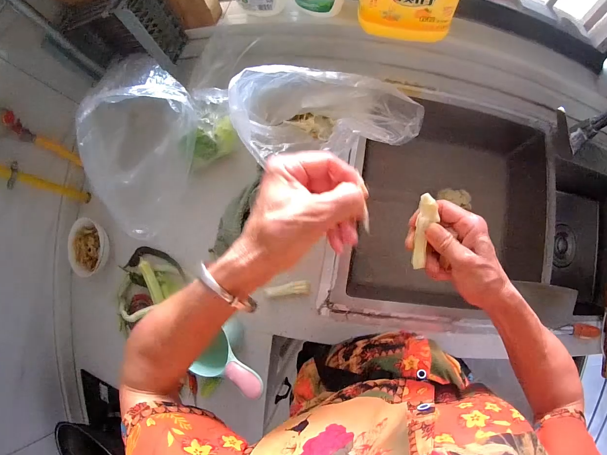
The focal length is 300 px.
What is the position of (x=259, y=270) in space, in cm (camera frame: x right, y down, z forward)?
(-3.2, 3.1, 21.5)

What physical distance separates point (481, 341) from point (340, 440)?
1.239ft

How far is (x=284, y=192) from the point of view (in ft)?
0.699

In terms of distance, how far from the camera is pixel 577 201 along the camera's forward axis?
561mm

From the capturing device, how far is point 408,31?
37.1 centimetres

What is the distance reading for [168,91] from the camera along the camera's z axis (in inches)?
13.35

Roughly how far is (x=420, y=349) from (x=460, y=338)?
12.9cm

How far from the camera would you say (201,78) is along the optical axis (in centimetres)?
48.6

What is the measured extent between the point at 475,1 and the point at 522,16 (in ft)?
0.356

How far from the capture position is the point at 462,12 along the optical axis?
447 mm

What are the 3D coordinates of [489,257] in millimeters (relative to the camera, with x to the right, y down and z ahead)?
(171, 27, 241)

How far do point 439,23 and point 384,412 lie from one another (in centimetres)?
49.6

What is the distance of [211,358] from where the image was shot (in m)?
0.389

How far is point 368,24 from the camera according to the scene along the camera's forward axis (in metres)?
0.389

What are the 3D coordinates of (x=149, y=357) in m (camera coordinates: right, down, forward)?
(-0.139, 0.113, 0.227)

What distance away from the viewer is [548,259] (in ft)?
1.377

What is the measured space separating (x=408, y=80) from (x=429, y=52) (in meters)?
0.077
